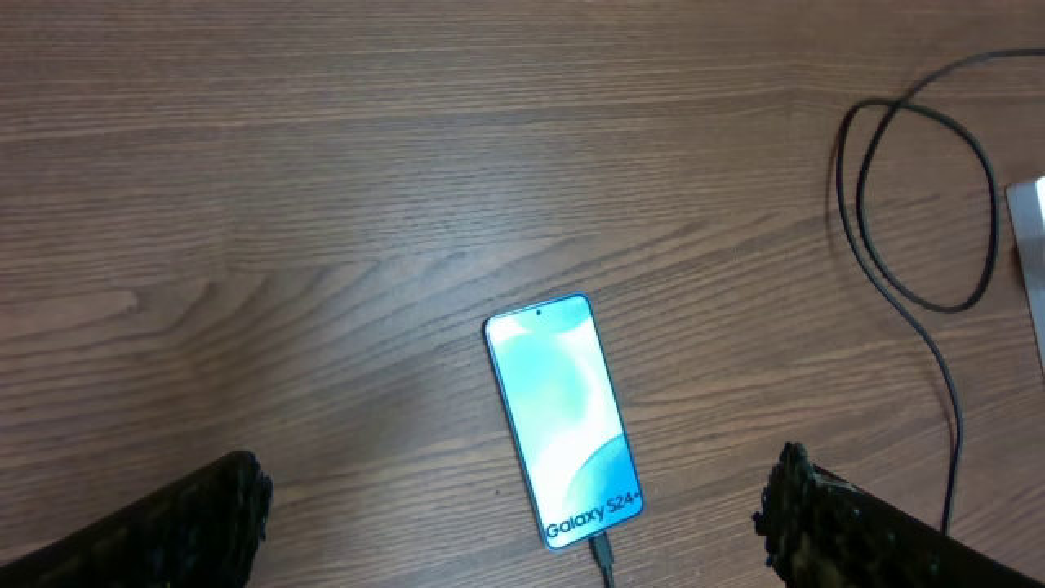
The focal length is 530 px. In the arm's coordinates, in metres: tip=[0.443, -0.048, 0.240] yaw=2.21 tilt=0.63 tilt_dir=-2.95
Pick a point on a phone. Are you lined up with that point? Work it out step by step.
Phone: at (542, 337)
Spot straight below the gripper: (400, 385)
Offset right in the image ~ 0.090 m
Offset up in the image ~ 0.033 m
Image right, in the arm's axes = (cos(yaw), sin(yaw)) = (cos(2.21), sin(2.21)) = (-0.597, 0.803)
Image up, in the arm's axes = (-sin(yaw), cos(yaw)) = (-0.803, -0.597)
Move = offset right * image right + offset up * image up = 0.090 * (-0.597, 0.803) + 0.033 * (-0.803, -0.597) = (-0.080, 0.053) m
Goal = tip + move = (0.443, -0.048) + (-0.080, 0.053) = (0.363, 0.005) m
Length of the move = sqrt((-0.080)**2 + 0.053**2) = 0.096 m
Lined up (within 0.02 m)? 0.096 >= 0.02, so no
